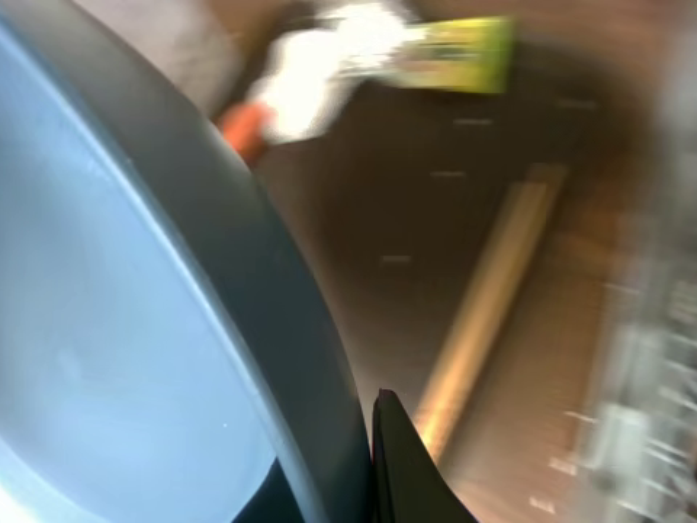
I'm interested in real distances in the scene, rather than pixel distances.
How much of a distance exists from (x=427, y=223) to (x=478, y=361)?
4.04 inches

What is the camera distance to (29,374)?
14.4cm

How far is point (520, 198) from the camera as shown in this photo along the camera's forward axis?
1.067ft

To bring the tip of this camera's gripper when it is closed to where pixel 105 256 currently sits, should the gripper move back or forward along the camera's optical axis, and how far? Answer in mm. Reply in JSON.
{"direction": "forward", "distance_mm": 21}

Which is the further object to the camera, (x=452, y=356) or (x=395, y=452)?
(x=452, y=356)

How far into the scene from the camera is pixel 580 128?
0.325 m

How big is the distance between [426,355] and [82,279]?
9.39 inches

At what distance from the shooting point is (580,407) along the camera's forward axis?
289mm

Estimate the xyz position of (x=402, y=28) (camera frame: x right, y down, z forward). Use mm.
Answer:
(42, -180, 361)

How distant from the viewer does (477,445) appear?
0.301m

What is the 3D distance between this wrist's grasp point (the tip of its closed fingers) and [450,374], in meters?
0.229

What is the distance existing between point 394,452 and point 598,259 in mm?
285

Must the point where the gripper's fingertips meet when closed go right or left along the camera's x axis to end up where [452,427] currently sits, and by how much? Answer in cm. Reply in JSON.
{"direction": "right", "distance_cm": 6.6}

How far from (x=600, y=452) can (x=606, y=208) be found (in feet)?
0.526

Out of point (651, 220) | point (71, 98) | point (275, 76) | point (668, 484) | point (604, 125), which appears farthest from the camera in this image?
point (275, 76)

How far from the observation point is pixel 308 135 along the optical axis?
0.388 metres

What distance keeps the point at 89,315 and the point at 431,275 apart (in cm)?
24.1

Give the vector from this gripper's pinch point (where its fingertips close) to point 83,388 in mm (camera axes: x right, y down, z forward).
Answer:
(-79, 3, 43)

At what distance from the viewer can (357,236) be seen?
1.164 ft

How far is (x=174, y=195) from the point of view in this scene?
61 millimetres

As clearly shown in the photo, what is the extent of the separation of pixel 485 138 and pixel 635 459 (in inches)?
9.01

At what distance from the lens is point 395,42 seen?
361mm

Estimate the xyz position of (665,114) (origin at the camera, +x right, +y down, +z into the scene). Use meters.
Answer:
(0.214, -0.100, 0.311)

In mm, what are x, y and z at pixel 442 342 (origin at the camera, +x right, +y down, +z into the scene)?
(63, 54, 318)

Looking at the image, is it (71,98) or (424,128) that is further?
(424,128)

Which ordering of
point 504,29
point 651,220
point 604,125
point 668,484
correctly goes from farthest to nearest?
point 504,29 → point 604,125 → point 651,220 → point 668,484

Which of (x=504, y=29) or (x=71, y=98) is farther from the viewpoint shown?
(x=504, y=29)
